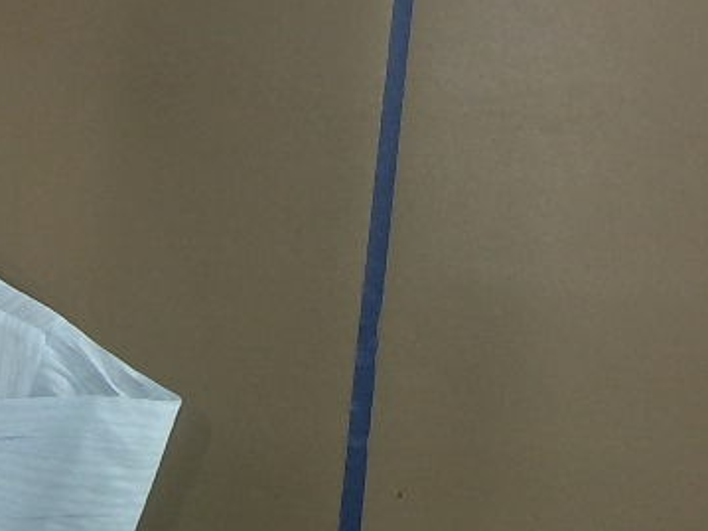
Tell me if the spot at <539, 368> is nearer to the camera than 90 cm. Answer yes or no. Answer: yes
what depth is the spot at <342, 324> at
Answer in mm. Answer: 424 mm
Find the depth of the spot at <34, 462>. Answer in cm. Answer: 40.0 cm
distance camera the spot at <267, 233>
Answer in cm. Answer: 43.7 cm
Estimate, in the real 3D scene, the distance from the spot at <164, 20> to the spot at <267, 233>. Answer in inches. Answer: 5.0 in
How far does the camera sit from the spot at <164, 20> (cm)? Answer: 46.9 cm
